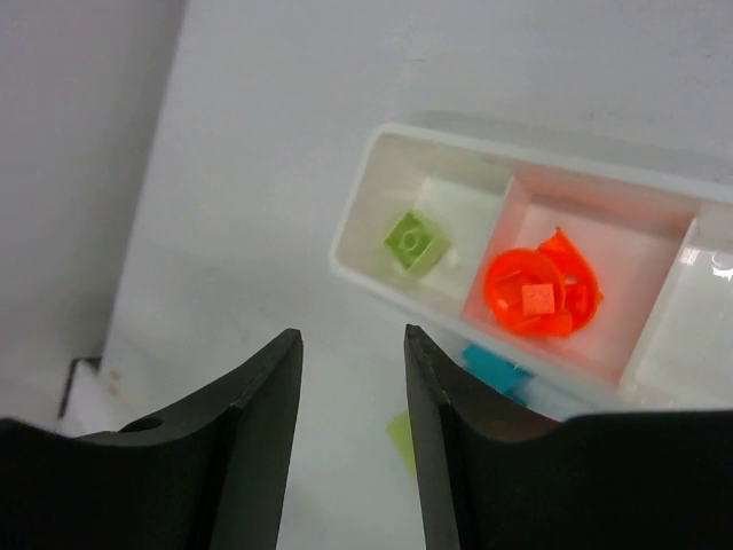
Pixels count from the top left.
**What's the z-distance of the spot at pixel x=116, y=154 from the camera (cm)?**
62.6 centimeters

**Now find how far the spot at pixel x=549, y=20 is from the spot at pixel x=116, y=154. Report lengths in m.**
0.579 meters

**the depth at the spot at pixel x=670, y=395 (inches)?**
8.7 inches

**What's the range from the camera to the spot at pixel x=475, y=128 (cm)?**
30.5 centimeters

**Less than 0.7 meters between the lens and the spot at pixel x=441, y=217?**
yes

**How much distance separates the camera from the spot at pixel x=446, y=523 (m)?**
0.069 meters

